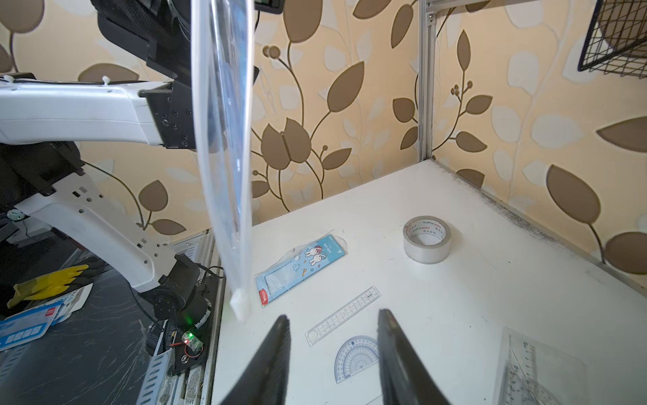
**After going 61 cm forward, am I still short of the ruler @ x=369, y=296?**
No

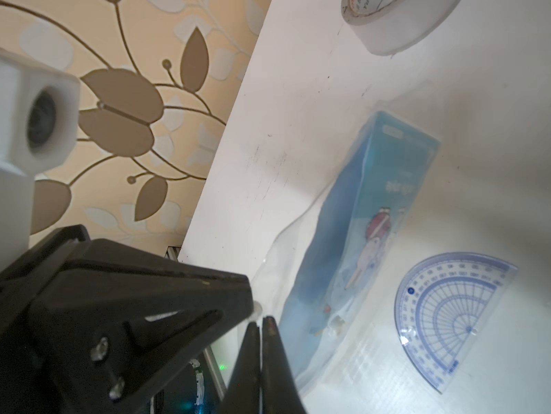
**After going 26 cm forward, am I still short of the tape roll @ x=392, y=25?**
No

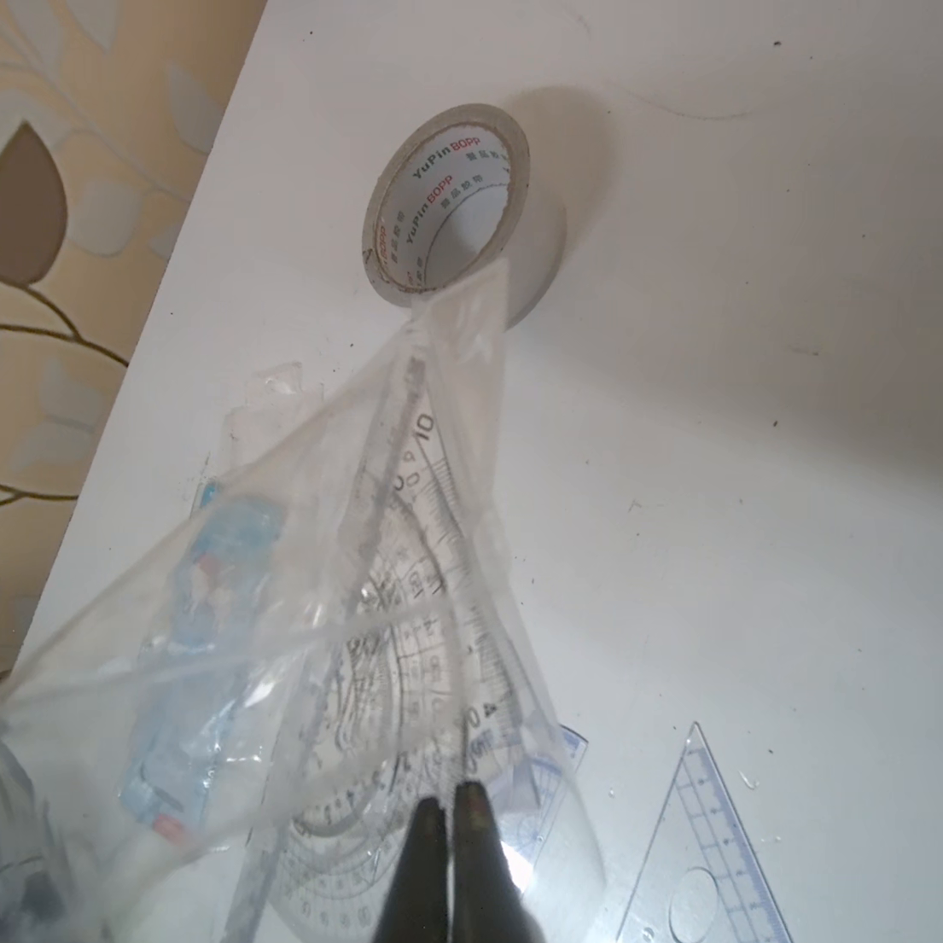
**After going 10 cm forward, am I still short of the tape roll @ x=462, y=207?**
Yes

